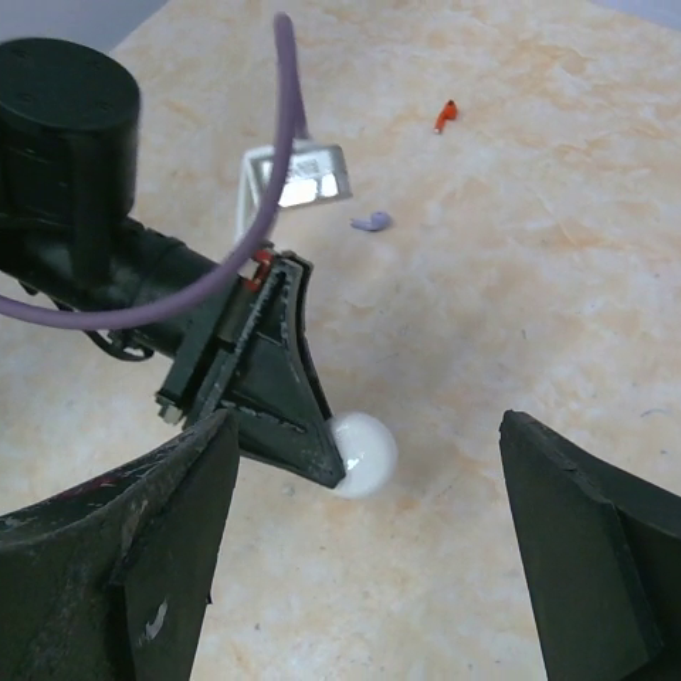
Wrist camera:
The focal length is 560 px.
Is the red earbud at <446, 114> lost if only the left half of the frame is kept?
Answer: Yes
To move the red earbud at <446, 114> farther from the frame's centre, would a left or right pan of the camera help?
Answer: Left
